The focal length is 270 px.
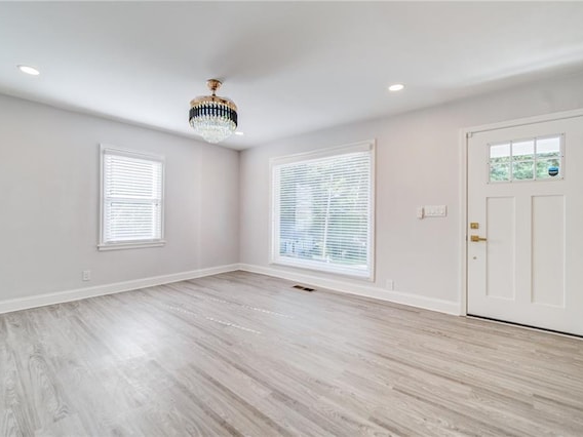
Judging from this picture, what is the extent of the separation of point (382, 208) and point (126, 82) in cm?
361

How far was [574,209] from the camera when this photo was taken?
283 centimetres

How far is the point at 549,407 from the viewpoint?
70.1 inches

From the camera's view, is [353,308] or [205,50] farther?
[353,308]

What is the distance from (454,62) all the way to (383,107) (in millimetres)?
1100

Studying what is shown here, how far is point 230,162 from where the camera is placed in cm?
584

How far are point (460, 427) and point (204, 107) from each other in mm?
3203

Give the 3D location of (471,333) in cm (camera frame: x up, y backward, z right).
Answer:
(-120, -287, 187)

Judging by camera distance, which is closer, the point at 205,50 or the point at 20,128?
the point at 205,50

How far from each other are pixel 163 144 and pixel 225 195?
5.11 ft

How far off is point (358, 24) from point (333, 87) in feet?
3.36

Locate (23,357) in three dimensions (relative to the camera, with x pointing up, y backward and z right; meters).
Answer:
(-1.17, -2.22, -2.26)

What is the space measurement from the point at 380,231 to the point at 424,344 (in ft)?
5.77

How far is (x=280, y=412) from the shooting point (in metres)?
1.67

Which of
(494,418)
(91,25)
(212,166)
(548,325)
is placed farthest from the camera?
(212,166)

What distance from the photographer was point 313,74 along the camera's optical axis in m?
2.80

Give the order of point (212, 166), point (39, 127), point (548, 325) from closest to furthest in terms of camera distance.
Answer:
point (548, 325) → point (39, 127) → point (212, 166)

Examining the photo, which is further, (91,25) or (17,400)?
(91,25)

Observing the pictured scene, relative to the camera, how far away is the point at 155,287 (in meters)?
4.47

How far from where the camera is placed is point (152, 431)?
58.9 inches

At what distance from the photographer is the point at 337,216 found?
464 centimetres

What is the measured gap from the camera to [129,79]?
2875 mm

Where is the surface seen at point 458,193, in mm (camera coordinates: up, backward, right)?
(312, -3440, 2070)
